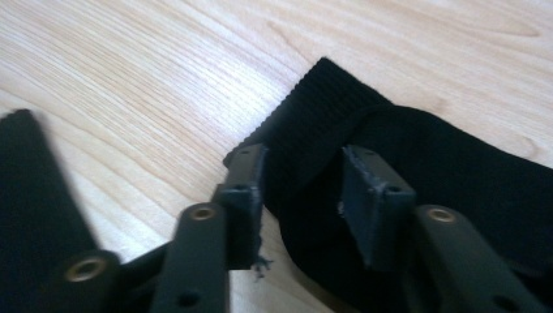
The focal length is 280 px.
How far is point (266, 81) from me, looking through this camera (centimeters)? Just the number.
14.1
Is point (463, 157) more distant from the camera than 4 cm?
Yes.
Say the depth of point (144, 268). I need it in centimeters. Just the number.
6.2
In this picture, how far from the camera is point (404, 215) (centimeters)? Just the number.
7.2
camera to point (468, 273) distance pls
I need it in centimeters. Just the number.
5.1
If I'm looking through this camera, how far away is point (401, 146) (centimeters)? Just the number.
10.5
If I drew a straight line from point (144, 268) to point (266, 81), how long would it be (centimeters)? Just the number.
10.3
